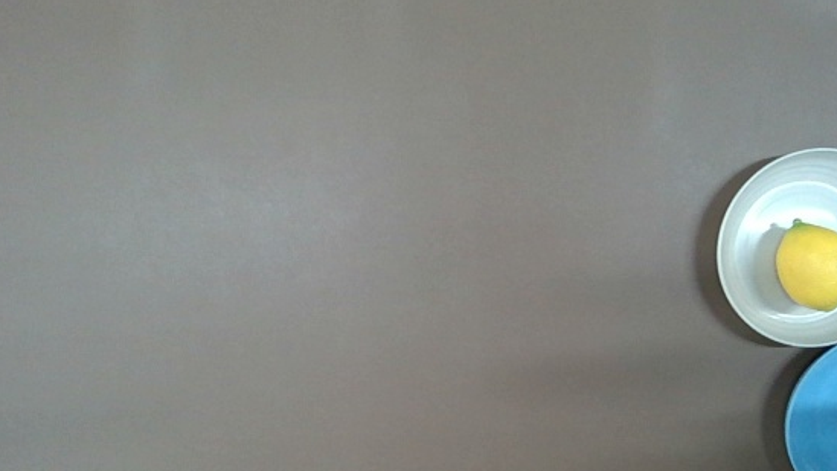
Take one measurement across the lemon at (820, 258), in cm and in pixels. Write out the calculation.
True size ≈ 7.0 cm
Opposite edges: (799, 302), (834, 232)
Size in the image = sqrt((834 - 799)^2 + (302 - 232)^2) = 78 px
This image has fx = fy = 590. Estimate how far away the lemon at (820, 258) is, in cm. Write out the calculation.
Distance from the camera = focal length * true size / size in the image = 590 * 7.0 / 78 = 52.9 cm
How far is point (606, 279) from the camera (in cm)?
61.5
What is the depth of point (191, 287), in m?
0.617
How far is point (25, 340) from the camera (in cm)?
62.4
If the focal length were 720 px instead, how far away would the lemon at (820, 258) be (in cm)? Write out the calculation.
Distance from the camera = focal length * true size / size in the image = 720 * 7.0 / 78 = 64.6 cm
